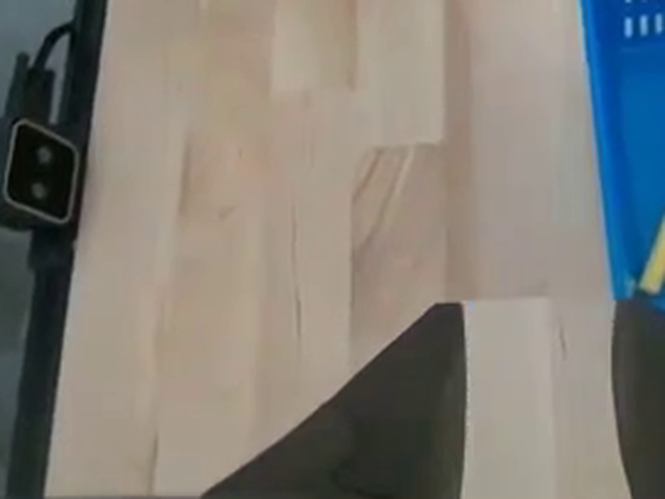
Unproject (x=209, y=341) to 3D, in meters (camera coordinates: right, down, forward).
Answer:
(-0.056, 0.043, 0.396)

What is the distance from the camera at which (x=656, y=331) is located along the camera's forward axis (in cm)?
8.9

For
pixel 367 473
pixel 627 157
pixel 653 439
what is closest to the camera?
pixel 367 473

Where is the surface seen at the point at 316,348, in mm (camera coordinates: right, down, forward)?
(-6, 45, 377)

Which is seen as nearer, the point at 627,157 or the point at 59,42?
the point at 627,157

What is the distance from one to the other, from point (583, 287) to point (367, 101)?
142mm

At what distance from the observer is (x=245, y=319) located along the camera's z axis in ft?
1.287

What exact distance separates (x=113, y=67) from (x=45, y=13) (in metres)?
1.206

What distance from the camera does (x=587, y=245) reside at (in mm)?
346

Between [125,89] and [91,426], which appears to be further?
[125,89]

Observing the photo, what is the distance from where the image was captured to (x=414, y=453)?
0.065 meters

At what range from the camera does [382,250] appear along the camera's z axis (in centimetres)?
37.8

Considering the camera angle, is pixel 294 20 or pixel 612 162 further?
pixel 294 20

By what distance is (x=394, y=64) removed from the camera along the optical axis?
39.9cm

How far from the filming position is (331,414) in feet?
0.239

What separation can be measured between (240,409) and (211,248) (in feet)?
0.264

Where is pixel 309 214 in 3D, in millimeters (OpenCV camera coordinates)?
(-10, -18, 395)

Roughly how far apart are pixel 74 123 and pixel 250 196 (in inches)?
4.33

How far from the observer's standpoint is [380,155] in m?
0.390

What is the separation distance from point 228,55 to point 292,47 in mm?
36

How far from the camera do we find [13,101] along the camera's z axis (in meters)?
0.417

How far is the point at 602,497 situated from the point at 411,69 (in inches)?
8.65

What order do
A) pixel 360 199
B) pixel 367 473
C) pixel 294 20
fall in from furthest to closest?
pixel 294 20 → pixel 360 199 → pixel 367 473
